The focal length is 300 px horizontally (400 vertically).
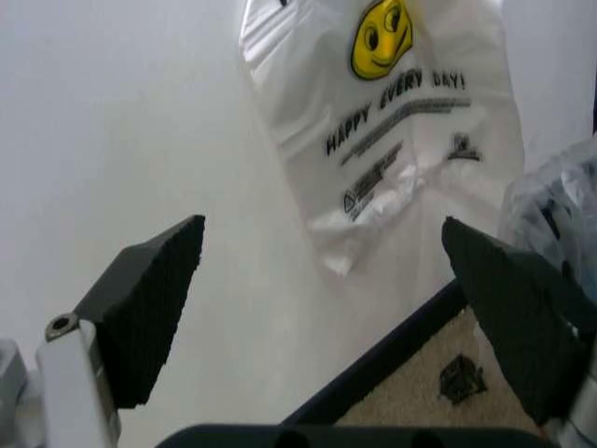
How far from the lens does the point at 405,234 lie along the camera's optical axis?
17.56 inches

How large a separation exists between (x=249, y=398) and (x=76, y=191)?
10.49 inches

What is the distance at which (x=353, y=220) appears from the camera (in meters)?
0.39

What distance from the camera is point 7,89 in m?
0.24

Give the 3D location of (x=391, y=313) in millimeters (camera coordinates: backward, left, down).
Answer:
(-468, -144, 100)

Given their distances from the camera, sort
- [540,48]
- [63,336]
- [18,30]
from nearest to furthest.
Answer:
[63,336]
[18,30]
[540,48]

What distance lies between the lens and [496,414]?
15.56 inches

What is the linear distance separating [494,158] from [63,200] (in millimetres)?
426

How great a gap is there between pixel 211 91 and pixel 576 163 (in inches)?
12.24

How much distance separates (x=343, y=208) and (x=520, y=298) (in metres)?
0.30

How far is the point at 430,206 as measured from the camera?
455 mm

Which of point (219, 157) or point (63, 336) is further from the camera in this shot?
point (219, 157)

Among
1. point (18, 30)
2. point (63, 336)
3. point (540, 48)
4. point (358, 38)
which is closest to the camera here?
point (63, 336)

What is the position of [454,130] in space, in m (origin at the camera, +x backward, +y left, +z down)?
(-0.350, -0.183, -0.085)

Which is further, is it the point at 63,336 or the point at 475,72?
the point at 475,72

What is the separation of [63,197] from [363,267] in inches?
13.76

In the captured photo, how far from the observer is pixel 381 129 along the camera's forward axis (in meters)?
0.39

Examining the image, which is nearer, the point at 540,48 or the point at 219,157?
the point at 219,157

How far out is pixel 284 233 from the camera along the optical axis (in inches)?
14.41

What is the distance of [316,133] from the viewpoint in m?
0.35

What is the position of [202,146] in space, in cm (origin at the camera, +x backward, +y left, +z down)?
(-31.0, 9.8, -6.3)

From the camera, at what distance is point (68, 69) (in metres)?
0.26

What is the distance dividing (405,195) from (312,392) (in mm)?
250
